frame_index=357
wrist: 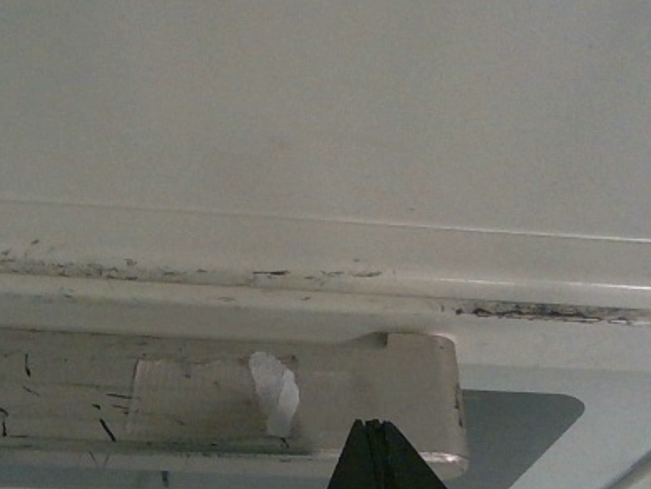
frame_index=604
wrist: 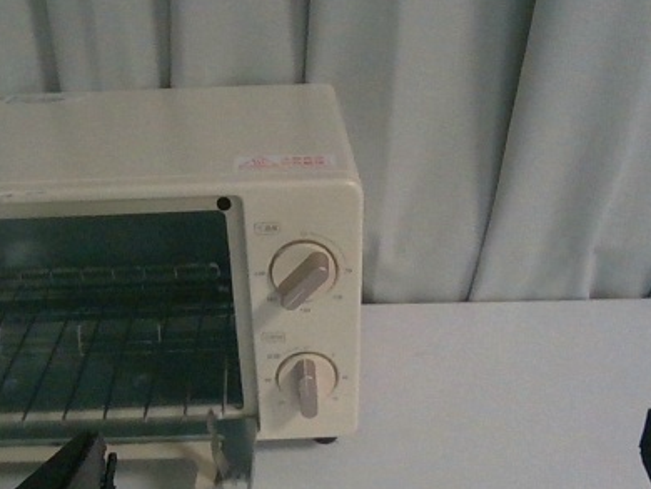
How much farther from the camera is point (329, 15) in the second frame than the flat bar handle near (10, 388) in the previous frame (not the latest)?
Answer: 0.357 metres
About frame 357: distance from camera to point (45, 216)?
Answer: 0.109 metres
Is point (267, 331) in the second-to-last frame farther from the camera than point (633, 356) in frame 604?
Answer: no
